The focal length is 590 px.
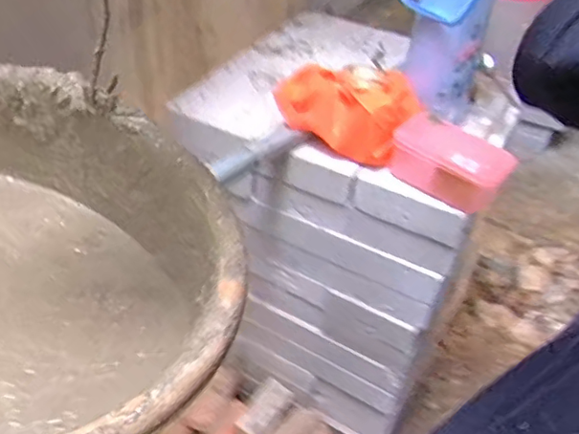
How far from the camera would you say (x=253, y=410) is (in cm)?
136.7

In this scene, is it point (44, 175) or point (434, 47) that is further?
point (434, 47)

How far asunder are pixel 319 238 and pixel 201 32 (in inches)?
52.74

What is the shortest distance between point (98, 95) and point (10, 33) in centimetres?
136.5

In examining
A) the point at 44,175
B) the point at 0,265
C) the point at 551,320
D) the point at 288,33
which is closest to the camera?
the point at 0,265

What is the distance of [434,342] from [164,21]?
137.1cm

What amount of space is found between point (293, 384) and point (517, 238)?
3.574ft

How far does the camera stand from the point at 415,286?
1053 mm

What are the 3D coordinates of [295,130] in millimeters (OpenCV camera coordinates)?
(10, -150, 1019)

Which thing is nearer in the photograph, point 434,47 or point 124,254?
point 124,254

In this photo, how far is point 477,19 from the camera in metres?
0.969

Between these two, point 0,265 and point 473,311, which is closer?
point 0,265

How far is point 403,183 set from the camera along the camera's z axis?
969 millimetres

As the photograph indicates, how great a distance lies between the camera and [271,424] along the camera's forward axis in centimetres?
135.5

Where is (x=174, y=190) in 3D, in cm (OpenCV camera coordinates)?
(-6.4, -1.5, 33.0)

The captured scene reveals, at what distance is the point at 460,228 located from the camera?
3.125 feet

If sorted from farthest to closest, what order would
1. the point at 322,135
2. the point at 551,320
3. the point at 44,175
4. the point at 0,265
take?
the point at 551,320 > the point at 322,135 > the point at 44,175 > the point at 0,265

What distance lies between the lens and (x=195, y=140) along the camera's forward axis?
1121 mm

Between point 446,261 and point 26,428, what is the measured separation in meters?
0.825

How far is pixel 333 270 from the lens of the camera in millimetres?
1144

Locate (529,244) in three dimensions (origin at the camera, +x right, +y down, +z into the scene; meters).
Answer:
(0.841, 0.095, 2.054)

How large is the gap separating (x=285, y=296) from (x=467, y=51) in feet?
1.973

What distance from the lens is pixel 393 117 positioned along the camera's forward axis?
97.0 cm
